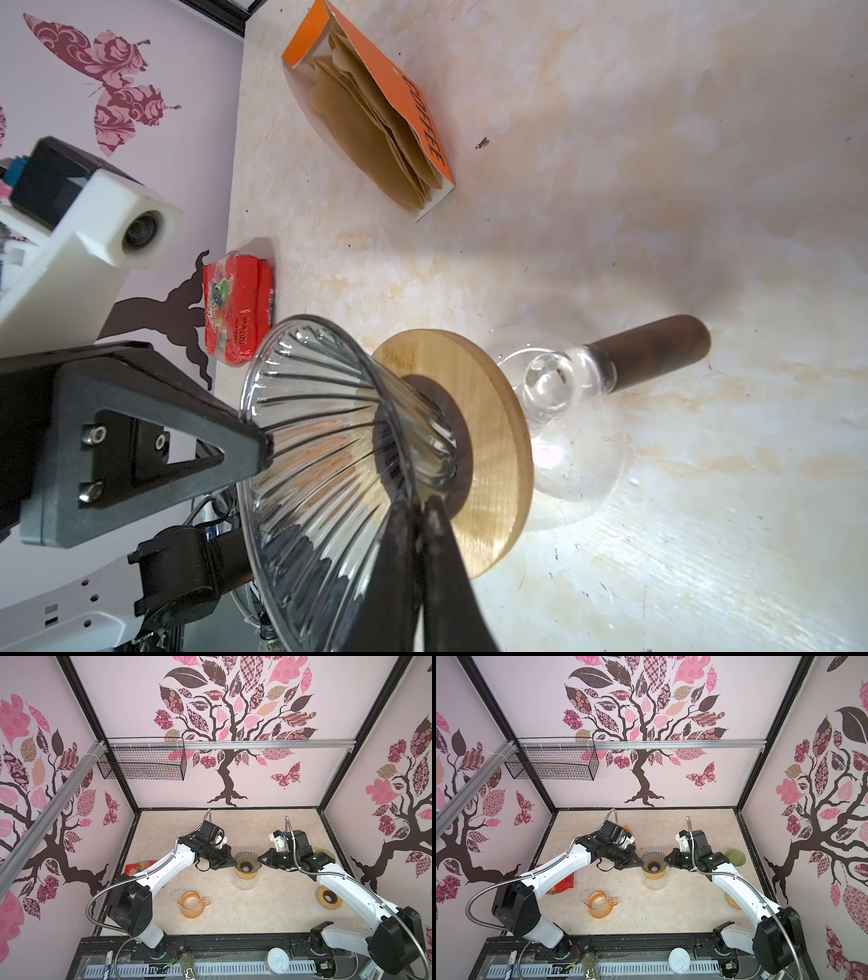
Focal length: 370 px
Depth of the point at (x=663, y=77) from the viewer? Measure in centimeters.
21.1 centimeters
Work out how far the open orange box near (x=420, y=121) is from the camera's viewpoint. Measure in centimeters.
29.2 centimeters
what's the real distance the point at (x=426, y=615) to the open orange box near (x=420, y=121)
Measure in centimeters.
30.6 centimeters
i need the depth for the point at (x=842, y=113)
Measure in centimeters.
16.8 centimeters
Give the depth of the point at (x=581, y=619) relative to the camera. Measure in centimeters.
24.0 centimeters
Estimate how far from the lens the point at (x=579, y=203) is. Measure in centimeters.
24.0 centimeters
